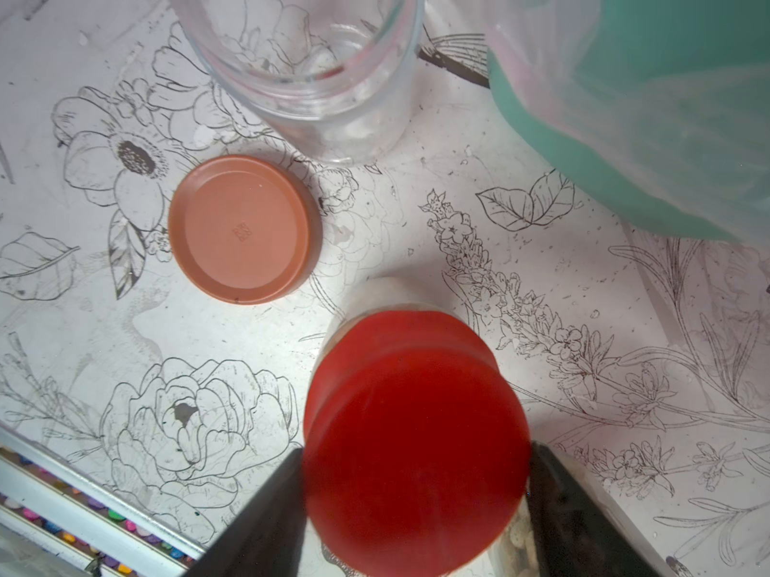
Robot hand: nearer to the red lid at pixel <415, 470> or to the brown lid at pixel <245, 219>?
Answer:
The red lid
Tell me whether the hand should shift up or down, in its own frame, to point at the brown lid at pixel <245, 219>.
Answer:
Up
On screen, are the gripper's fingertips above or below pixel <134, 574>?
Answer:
Above
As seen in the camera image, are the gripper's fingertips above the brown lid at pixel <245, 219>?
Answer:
No
